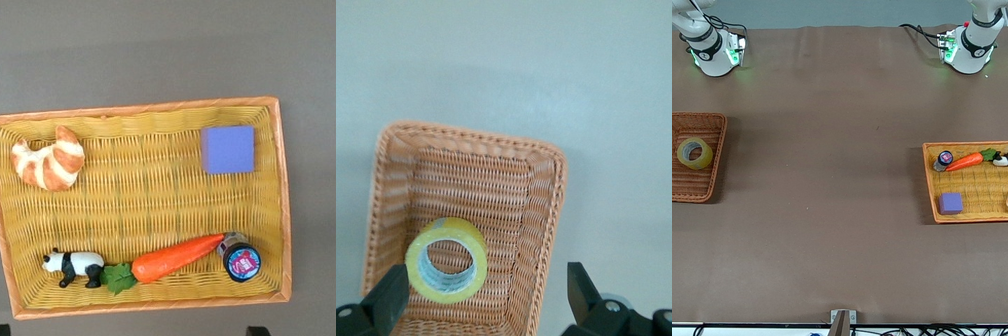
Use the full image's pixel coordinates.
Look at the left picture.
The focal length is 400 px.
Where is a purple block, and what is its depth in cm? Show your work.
Pixel: (228, 149)
Edges: (201, 150), (254, 150)
Span in pixels = 254 − 201 = 53 px
Real span ≈ 6.9 cm
Distance from the camera = focal length × real span / span in pixels = 400 × 6.9 / 53 = 52.1 cm
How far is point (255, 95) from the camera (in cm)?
58.1
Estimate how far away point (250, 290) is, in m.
0.572
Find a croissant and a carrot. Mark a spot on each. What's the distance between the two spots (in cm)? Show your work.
Croissant: at (47, 157), depth ≈ 54.5 cm
Carrot: at (175, 258), depth ≈ 58.2 cm
Difference across the image ≈ 22.7 cm
Depth difference = 58.2 − 54.5 = 3.7 cm
Distance = √(difference across the image² + depth difference²) = √(22.7² + 3.7²) = 23.0 cm
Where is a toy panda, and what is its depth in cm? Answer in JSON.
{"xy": [73, 266], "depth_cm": 58.2}
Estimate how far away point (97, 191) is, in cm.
59.6
